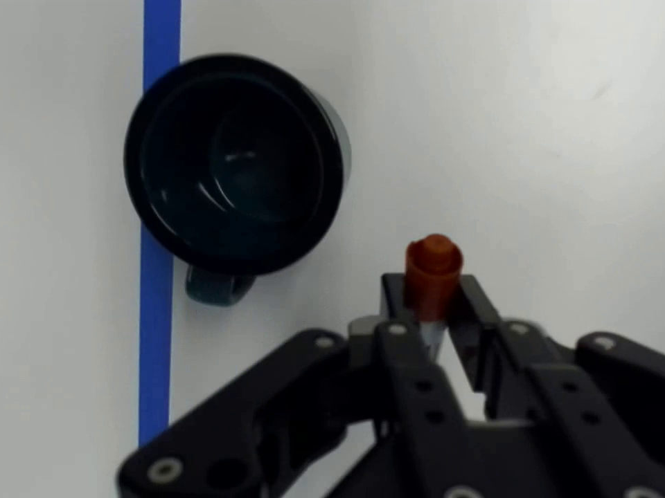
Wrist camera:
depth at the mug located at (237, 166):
0.311m
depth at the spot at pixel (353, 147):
0.316m
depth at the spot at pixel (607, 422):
0.087m
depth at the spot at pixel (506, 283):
0.322m
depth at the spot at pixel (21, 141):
0.344m
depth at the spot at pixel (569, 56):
0.288m
